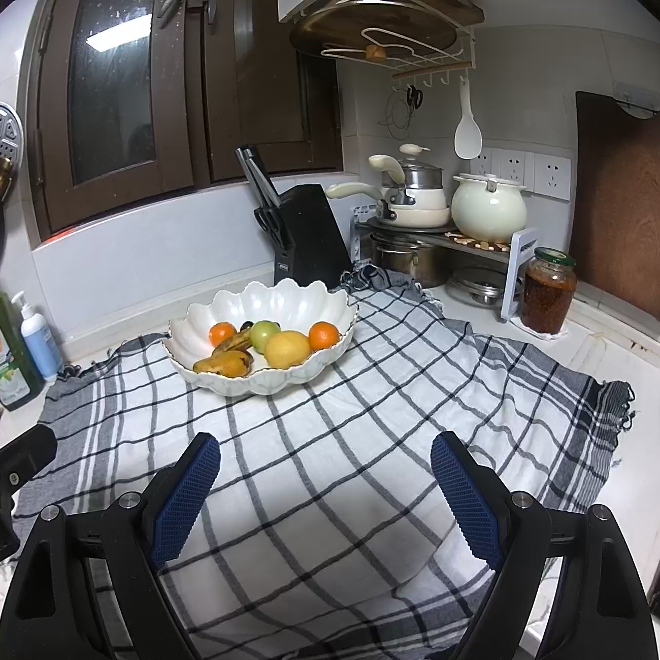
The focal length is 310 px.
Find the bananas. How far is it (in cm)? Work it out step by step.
Pixel: (224, 362)
Edges: (194, 364), (252, 364)
Apparent span = 252 − 194 = 58 px
Actual span ≈ 7.8 cm
Distance = focal length × actual span ÷ apparent span = 310 × 7.8 ÷ 58 = 41.7 cm
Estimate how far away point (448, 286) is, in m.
0.682
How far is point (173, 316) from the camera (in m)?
0.609
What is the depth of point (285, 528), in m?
0.241
